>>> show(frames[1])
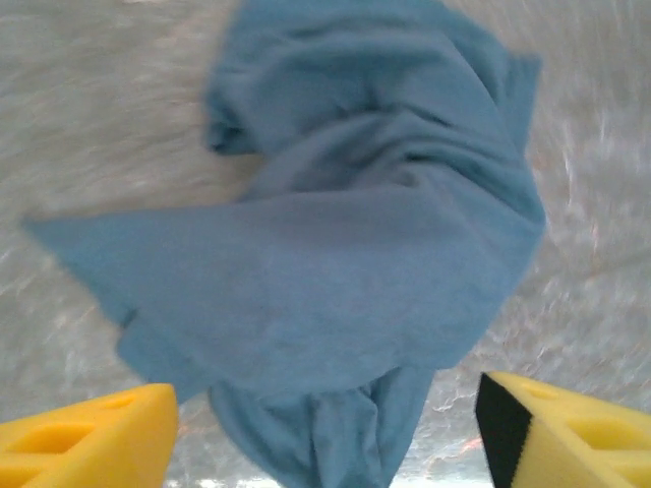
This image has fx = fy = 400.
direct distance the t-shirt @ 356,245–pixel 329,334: 5 centimeters
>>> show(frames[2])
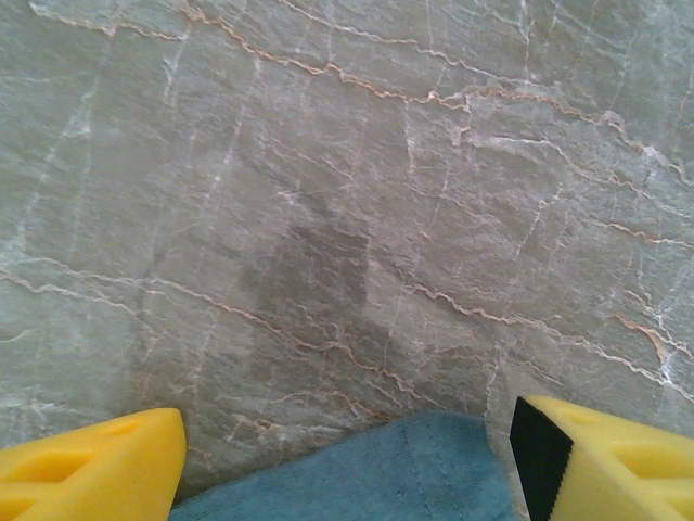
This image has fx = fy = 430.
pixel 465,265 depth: 10 centimeters
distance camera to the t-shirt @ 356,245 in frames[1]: 21 centimeters
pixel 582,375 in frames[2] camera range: 11 centimeters
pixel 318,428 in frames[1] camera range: 25 centimeters
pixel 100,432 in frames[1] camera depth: 7 centimeters
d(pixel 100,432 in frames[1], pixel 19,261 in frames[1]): 26 centimeters
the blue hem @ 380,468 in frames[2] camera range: 10 centimeters
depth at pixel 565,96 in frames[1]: 29 centimeters
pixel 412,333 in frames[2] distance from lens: 10 centimeters
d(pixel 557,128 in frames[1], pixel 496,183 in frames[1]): 10 centimeters
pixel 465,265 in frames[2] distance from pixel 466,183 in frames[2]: 2 centimeters
